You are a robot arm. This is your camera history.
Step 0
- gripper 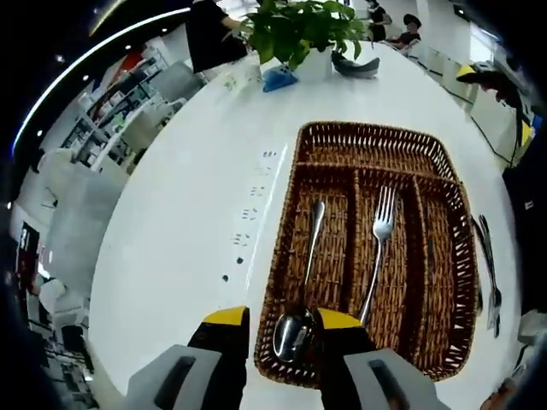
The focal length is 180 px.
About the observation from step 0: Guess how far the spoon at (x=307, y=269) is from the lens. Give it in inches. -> 8.6 inches
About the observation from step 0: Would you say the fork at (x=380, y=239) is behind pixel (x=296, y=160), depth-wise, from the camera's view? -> no
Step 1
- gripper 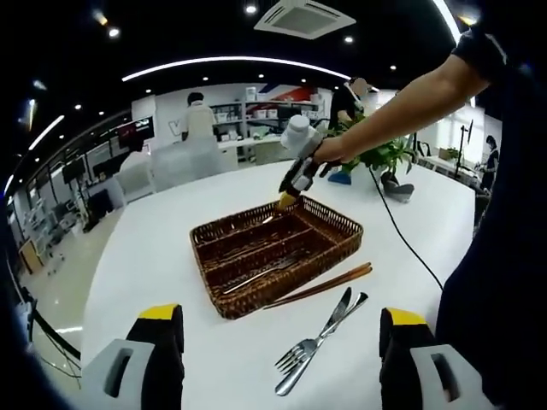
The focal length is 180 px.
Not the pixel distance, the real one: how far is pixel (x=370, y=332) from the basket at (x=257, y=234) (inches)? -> 12.8 inches
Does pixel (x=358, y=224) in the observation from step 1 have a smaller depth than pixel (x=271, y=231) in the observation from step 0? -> no
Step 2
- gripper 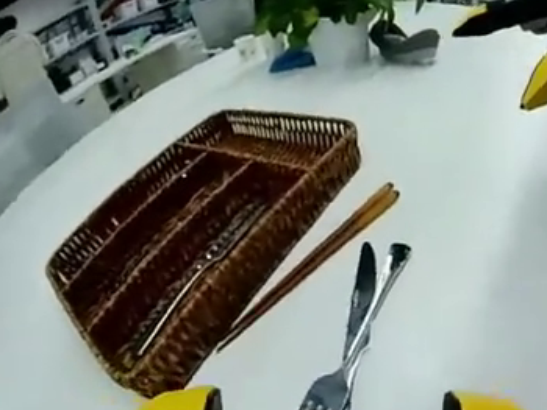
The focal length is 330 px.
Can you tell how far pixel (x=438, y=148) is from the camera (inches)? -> 14.5 inches
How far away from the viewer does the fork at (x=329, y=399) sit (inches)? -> 7.4 inches
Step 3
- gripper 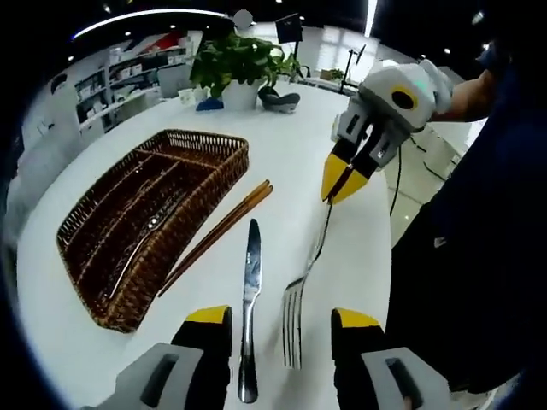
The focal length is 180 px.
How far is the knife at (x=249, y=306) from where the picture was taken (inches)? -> 6.9 inches
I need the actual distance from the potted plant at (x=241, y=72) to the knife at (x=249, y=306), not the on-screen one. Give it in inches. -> 24.7 inches
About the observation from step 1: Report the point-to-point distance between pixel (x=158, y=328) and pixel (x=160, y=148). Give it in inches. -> 44.8 inches
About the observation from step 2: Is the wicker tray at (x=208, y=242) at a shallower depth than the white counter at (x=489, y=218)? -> no
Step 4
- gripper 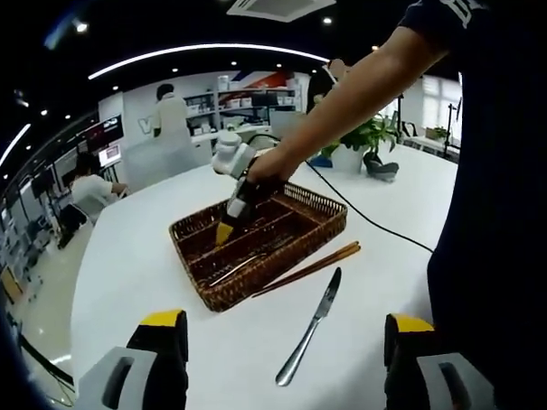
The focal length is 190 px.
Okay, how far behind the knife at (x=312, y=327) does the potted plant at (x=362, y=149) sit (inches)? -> 18.0 inches
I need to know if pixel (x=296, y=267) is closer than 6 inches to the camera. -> no
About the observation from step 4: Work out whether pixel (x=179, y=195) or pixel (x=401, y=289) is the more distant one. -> pixel (x=179, y=195)
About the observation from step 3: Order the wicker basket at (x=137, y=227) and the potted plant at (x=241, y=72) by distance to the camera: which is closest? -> the wicker basket
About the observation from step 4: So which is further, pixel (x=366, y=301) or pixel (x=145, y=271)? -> pixel (x=145, y=271)
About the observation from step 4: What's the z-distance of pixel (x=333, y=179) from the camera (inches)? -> 25.7 inches
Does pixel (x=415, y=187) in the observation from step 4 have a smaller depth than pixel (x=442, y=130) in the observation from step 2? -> no
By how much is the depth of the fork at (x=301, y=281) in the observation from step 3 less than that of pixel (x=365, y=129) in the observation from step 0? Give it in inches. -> 2.0 inches
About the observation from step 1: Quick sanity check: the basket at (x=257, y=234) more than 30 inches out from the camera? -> no
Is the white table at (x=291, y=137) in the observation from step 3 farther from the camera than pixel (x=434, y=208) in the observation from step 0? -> yes
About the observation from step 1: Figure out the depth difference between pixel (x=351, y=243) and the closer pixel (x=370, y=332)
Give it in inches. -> 5.9 inches
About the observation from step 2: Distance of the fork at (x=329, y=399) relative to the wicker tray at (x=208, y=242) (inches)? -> 8.1 inches
